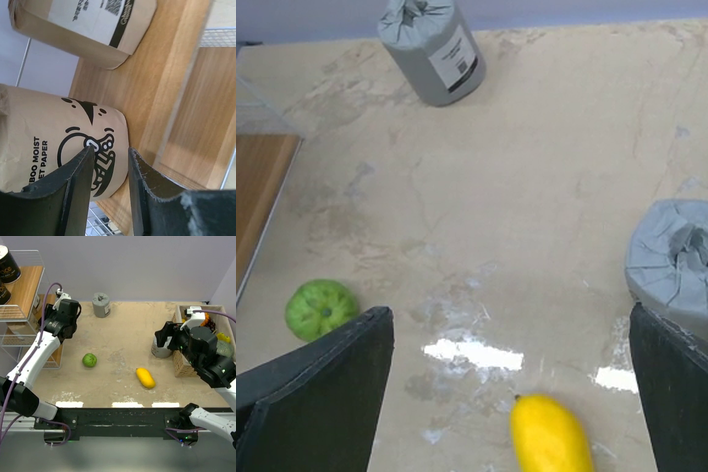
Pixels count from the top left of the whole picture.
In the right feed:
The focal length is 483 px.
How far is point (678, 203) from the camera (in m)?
0.400
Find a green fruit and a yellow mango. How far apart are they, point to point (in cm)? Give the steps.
Green fruit: at (323, 310), depth ≈ 52.2 cm
Yellow mango: at (559, 456), depth ≈ 40.8 cm
Gap in the image plane ≈ 27.0 cm
Depth gap = 52.2 − 40.8 = 11.4 cm
Total distance = √(gap in the image plane² + depth gap²) = √(27.0² + 11.4²) = 29.3 cm
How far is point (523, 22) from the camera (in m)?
0.692
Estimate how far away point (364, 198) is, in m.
0.643
